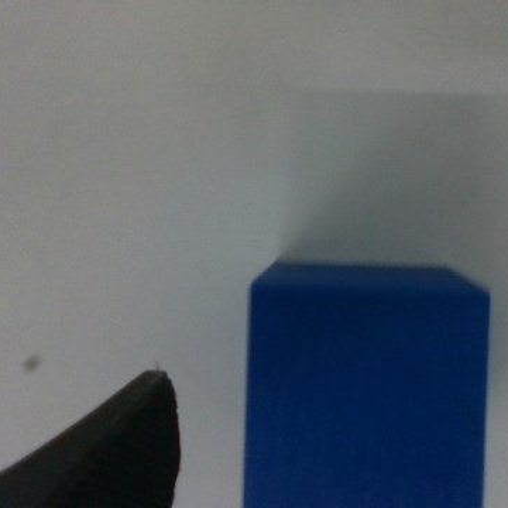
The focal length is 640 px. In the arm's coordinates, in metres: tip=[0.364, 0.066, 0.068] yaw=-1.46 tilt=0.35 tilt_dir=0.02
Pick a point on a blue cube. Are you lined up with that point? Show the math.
Blue cube: pixel (369, 381)
Where the gripper would land: (363, 421)
Error right in the picture ≈ 0.001 m
Error up in the picture ≈ 0.008 m
Picture right, in the arm's axes = (cos(yaw), sin(yaw)) = (cos(-1.46), sin(-1.46)) = (0.111, -0.994)
Picture up, in the arm's axes = (-sin(yaw), cos(yaw)) = (0.994, 0.111)
Move = error right × picture right + error up × picture up = 0.001 × (0.111, -0.994) + 0.008 × (0.994, 0.111) = (0.008, 0.000) m
Goal = tip + move = (0.364, 0.066) + (0.008, 0.000) = (0.372, 0.066) m
Length of the move = √(0.008² + 0.000²) = 0.008 m
Lined up (within 0.02 m)? 0.008 < 0.02, so yes
